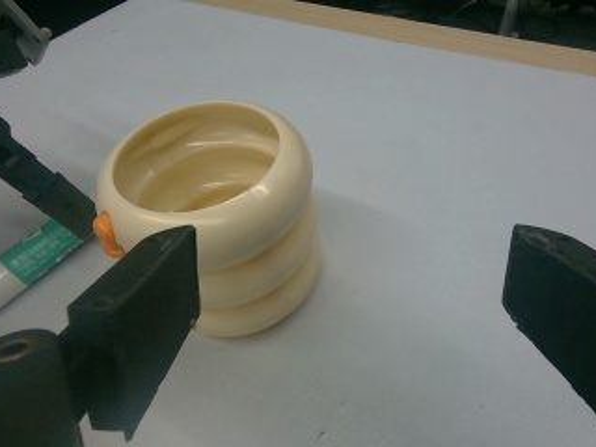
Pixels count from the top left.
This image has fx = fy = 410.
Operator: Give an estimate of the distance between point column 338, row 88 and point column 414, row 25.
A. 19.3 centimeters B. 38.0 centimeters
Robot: A
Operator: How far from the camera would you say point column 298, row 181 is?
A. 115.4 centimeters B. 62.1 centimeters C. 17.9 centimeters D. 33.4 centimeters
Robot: C
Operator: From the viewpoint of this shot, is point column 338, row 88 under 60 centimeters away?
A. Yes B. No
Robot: A
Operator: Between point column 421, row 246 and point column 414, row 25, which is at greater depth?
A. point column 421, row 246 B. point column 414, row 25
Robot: B
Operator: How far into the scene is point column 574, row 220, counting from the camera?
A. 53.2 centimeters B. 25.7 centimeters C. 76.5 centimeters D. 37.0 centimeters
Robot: B
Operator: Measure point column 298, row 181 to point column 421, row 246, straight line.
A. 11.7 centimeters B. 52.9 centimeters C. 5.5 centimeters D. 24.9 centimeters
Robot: A
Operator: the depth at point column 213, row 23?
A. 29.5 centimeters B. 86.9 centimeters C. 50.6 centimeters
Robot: C
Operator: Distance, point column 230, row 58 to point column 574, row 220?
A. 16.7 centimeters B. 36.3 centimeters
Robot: B
